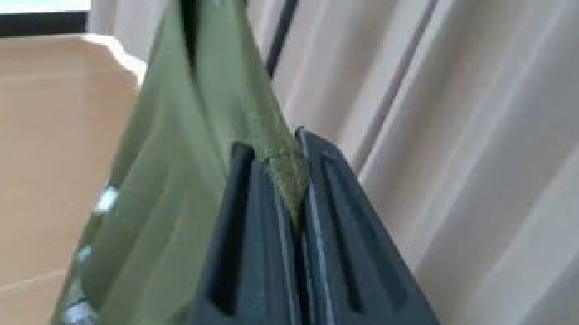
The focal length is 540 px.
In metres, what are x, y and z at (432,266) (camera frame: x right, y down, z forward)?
(0.249, 0.183, 0.965)

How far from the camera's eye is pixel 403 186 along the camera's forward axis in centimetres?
94.2

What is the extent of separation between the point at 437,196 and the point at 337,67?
0.912 ft

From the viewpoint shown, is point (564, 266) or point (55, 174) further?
point (55, 174)

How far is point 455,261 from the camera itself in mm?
924

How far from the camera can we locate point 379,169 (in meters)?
0.979

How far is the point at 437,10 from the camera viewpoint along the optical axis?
83.1 cm

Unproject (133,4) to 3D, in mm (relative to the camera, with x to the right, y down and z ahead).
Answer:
(-426, -432, 1444)

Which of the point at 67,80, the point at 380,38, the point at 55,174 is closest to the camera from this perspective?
the point at 380,38

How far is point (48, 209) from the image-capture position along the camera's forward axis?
1228 millimetres

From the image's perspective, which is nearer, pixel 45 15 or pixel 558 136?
pixel 558 136

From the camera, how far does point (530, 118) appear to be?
0.767 m

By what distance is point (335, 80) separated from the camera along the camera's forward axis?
95.2 cm

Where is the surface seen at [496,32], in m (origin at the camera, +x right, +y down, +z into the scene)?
(0.286, -0.180, 0.770)

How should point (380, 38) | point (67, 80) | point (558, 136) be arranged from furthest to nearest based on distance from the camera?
1. point (67, 80)
2. point (380, 38)
3. point (558, 136)

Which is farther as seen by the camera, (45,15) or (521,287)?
(45,15)

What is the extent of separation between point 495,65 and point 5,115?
4.192ft

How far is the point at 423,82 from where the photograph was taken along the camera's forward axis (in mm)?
860

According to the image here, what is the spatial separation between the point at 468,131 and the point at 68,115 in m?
1.134

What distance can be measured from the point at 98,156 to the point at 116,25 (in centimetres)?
41.8

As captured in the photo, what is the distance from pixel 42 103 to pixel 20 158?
0.828 ft

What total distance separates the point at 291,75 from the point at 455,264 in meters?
0.489

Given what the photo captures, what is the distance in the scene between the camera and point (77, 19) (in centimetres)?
193.5
